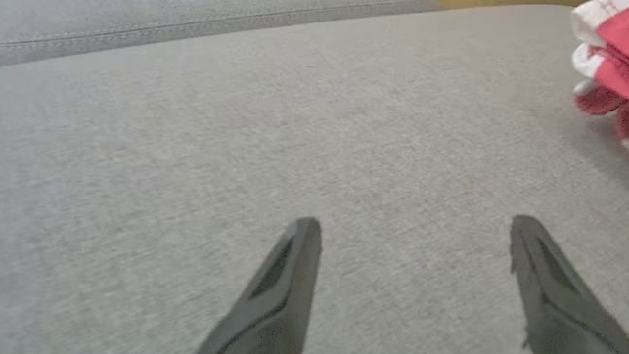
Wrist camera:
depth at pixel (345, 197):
7 in.
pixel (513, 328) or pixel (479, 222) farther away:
Pixel (479, 222).
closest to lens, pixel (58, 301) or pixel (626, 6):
Pixel (58, 301).
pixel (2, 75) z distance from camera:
10 in.
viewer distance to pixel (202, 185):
7 in.
